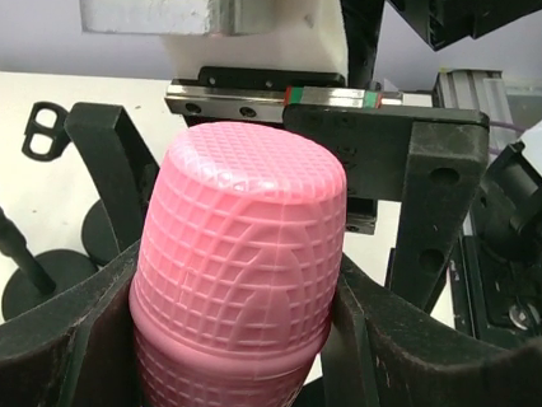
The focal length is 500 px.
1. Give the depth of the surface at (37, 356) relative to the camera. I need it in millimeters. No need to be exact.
65 mm.
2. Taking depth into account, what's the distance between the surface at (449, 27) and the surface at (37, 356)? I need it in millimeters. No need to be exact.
211 mm.
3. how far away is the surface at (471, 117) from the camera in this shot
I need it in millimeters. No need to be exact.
141 mm.
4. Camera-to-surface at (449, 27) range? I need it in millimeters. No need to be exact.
217 mm.
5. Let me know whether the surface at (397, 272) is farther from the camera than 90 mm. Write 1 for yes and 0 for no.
1
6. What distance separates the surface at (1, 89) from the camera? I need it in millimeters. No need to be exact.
771 mm.
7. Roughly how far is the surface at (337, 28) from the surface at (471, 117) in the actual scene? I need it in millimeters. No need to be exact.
47 mm.
